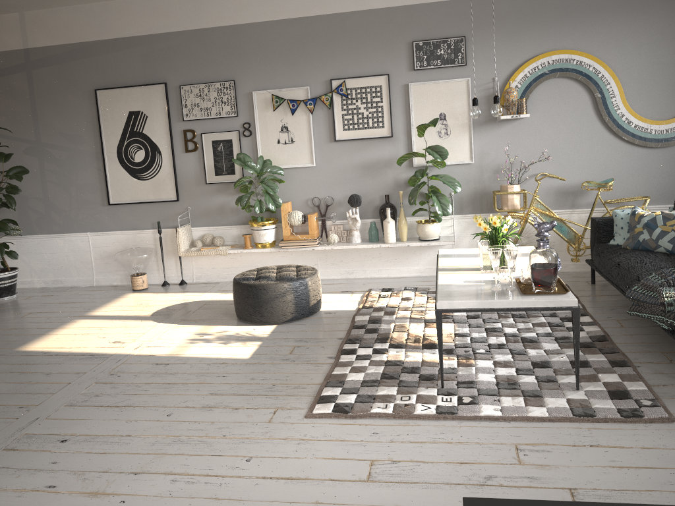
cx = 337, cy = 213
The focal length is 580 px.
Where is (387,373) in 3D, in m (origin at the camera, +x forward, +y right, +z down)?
(3.41, 0.29, 0.94)

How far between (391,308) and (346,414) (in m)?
1.81

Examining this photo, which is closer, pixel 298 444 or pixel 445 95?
pixel 298 444

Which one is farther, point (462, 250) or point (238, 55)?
point (238, 55)

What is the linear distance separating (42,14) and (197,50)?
5.83 feet

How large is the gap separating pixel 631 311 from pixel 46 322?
4638 mm

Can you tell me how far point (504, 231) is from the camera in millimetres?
3575

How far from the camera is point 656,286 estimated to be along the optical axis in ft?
11.5

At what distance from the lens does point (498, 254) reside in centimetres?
321

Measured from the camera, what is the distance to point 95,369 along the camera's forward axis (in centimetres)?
389

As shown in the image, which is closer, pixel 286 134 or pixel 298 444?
pixel 298 444

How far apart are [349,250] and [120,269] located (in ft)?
8.44

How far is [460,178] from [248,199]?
6.75ft

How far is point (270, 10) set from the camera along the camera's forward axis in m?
5.76

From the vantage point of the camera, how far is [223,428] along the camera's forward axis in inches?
115

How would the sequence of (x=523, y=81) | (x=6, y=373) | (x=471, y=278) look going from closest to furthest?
(x=471, y=278)
(x=6, y=373)
(x=523, y=81)

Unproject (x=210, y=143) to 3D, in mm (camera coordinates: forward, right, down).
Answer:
(6024, -1311, -722)

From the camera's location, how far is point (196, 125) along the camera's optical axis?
6.05 m

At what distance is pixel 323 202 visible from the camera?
592cm

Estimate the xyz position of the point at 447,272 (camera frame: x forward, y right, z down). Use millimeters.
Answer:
(3734, 703, 380)

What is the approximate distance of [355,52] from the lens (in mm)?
5665

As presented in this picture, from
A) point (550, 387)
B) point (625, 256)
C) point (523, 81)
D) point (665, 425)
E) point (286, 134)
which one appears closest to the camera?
point (665, 425)

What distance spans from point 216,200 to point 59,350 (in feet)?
7.45
